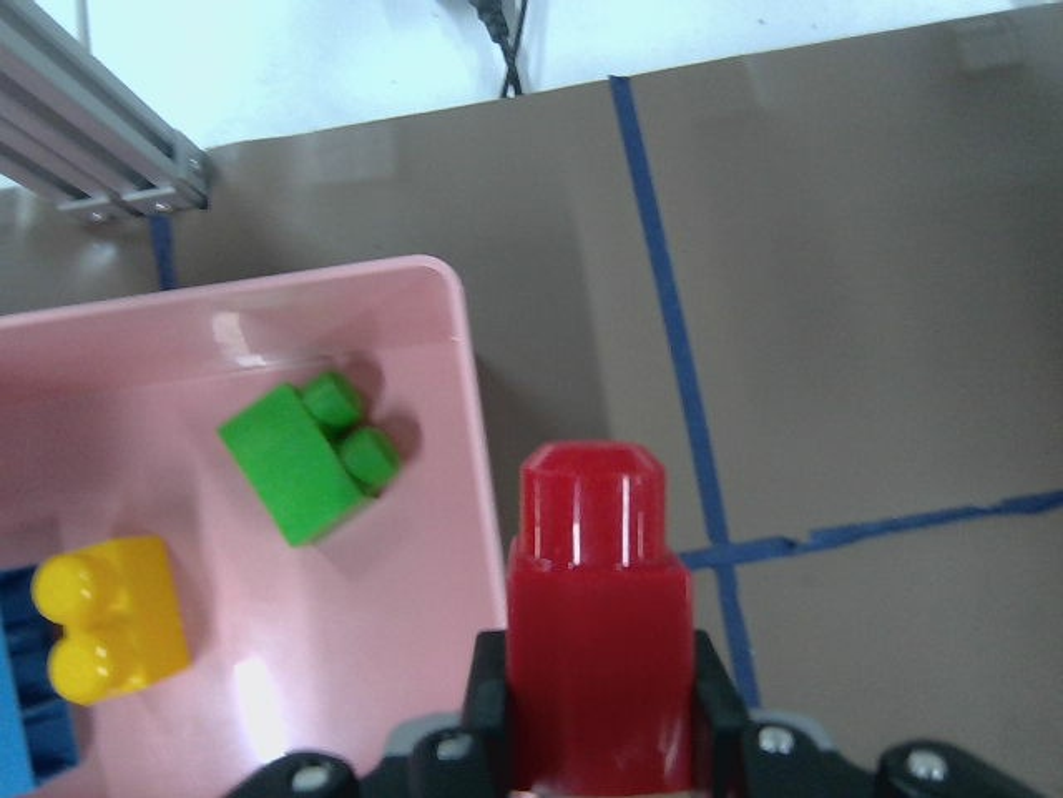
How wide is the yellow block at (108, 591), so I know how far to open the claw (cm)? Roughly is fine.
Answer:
5 centimetres
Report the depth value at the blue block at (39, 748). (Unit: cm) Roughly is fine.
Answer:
34 centimetres
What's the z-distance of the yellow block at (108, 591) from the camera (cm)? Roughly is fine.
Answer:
32 centimetres
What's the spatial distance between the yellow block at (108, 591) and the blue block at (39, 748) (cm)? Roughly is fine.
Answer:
9 centimetres
